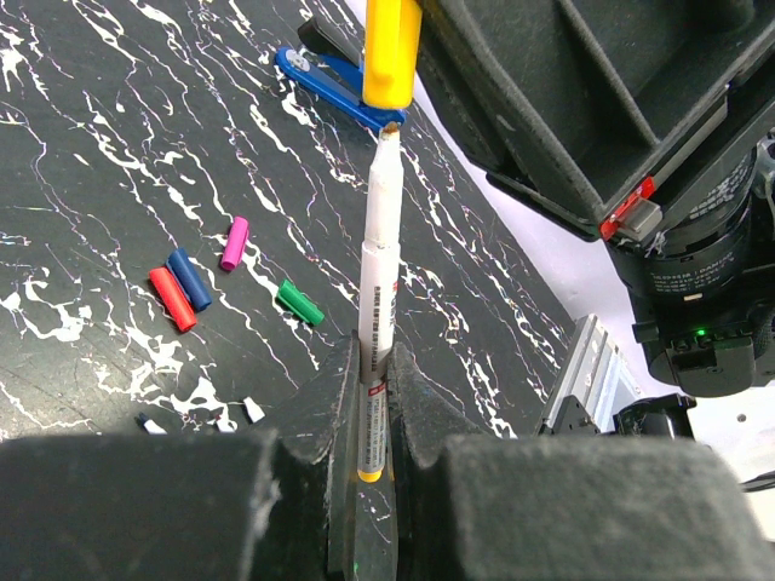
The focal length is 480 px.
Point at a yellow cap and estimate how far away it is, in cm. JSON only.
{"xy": [394, 21], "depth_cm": 9.2}
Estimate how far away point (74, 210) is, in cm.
28.8
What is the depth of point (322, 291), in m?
0.39
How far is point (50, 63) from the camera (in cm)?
31.9
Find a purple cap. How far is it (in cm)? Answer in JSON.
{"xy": [237, 236], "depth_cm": 34.7}
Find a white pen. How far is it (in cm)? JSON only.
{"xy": [380, 251], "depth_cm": 12.1}
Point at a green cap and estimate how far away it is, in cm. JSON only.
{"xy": [288, 295], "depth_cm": 35.7}
